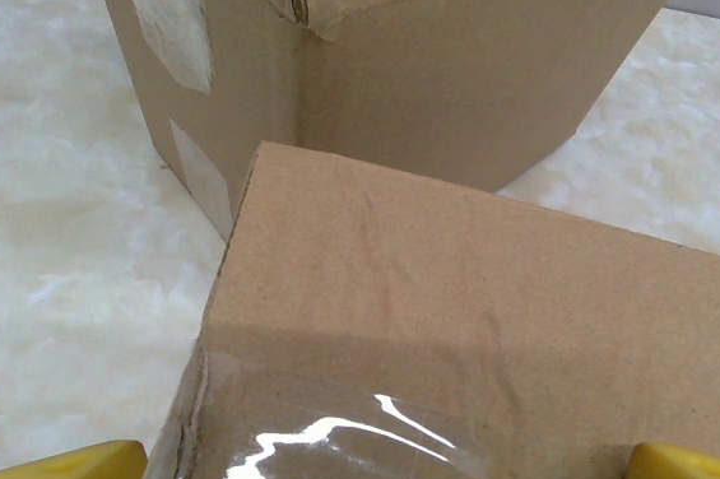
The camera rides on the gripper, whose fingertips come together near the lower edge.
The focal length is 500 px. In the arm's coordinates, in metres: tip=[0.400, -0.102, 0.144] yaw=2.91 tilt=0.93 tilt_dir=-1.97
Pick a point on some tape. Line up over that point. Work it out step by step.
Tape: pixel (168, 3)
Spot straight below the gripper: (387, 470)
Error right in the picture: about -0.064 m
Error up in the picture: about 0.126 m
Picture right, in the arm's axes = (cos(yaw), sin(yaw)) = (cos(2.91), sin(2.91)) = (-0.973, 0.230)
Picture up, in the arm's axes = (-sin(yaw), cos(yaw)) = (-0.230, -0.973)
Move = error right * picture right + error up * picture up = -0.064 * (-0.973, 0.230) + 0.126 * (-0.230, -0.973) = (0.033, -0.137) m
New position = tip + move = (0.400, -0.102) + (0.033, -0.137) = (0.433, -0.239) m
Distance to move = sqrt(0.033^2 + (-0.137)^2) = 0.141 m
Lined up before the move (within 0.02 m)? 0.141 >= 0.02, so no
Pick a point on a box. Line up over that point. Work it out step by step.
Box: pixel (458, 79)
Spot straight below the gripper: (387, 470)
Error right in the picture: about 0.023 m
Error up in the picture: about 0.119 m
Picture right, in the arm's axes = (cos(yaw), sin(yaw)) = (cos(2.91), sin(2.91)) = (-0.973, 0.230)
Picture up, in the arm's axes = (-sin(yaw), cos(yaw)) = (-0.230, -0.973)
Move = error right * picture right + error up * picture up = 0.023 * (-0.973, 0.230) + 0.119 * (-0.230, -0.973) = (-0.050, -0.110) m
New position = tip + move = (0.400, -0.102) + (-0.050, -0.110) = (0.350, -0.212) m
Distance to move = sqrt((-0.050)^2 + (-0.110)^2) = 0.121 m
Lined up before the move (within 0.02 m)? 0.121 >= 0.02, so no
